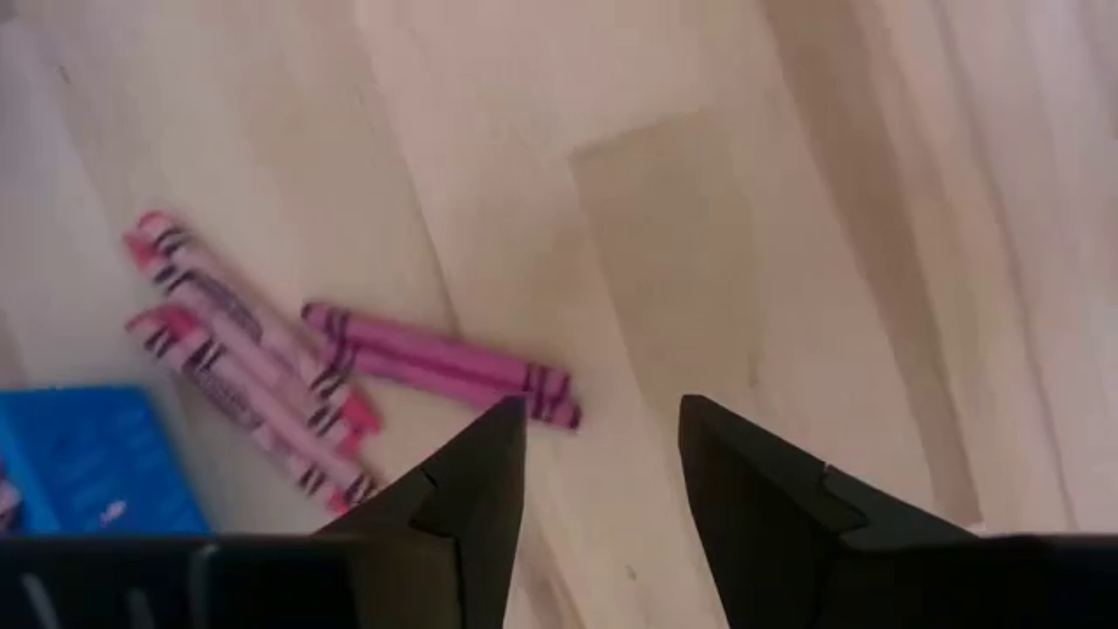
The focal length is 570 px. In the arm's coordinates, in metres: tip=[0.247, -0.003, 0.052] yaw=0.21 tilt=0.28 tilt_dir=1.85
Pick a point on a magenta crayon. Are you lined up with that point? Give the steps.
Magenta crayon: at (514, 374)
Spot straight below the gripper: (595, 360)
Gap right in the image ≈ -0.024 m
Gap up in the image ≈ -0.003 m
Image right, in the arm's axes = (cos(yaw), sin(yaw)) = (cos(0.21), sin(0.21)) = (0.978, 0.208)
Image up, in the arm's axes = (-sin(yaw), cos(yaw)) = (-0.208, 0.978)
Move = gap right * image right + gap up * image up = -0.024 * (0.978, 0.208) + (-0.003) * (-0.208, 0.978) = (-0.023, -0.008) m
Goal = tip + move = (0.247, -0.003) + (-0.023, -0.008) = (0.224, -0.011) m
Distance to move = sqrt((-0.023)^2 + (-0.008)^2) = 0.024 m
Lined up (within 0.02 m)? 0.024 >= 0.02, so no
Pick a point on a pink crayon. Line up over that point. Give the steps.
Pink crayon: at (168, 236)
Spot straight below the gripper: (595, 360)
Gap right in the image ≈ -0.124 m
Gap up in the image ≈ 0.037 m
Image right, in the arm's axes = (cos(yaw), sin(yaw)) = (cos(0.21), sin(0.21)) = (0.978, 0.208)
Image up, in the arm's axes = (-sin(yaw), cos(yaw)) = (-0.208, 0.978)
Move = gap right * image right + gap up * image up = -0.124 * (0.978, 0.208) + 0.037 * (-0.208, 0.978) = (-0.129, 0.010) m
Goal = tip + move = (0.247, -0.003) + (-0.129, 0.010) = (0.118, 0.007) m
Distance to move = sqrt((-0.129)^2 + 0.010^2) = 0.129 m
Lined up already (within 0.02 m)? 0.129 >= 0.02, so no
